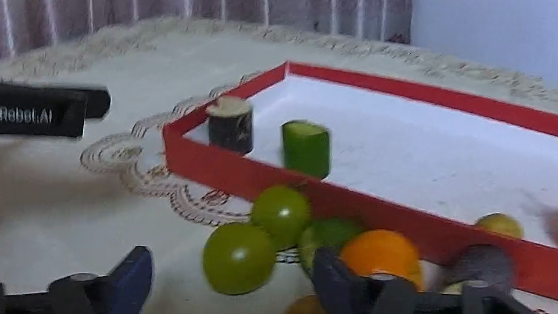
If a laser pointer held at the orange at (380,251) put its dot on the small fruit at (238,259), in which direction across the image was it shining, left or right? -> left
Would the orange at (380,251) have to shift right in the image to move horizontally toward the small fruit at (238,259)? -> no
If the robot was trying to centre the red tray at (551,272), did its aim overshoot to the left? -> yes
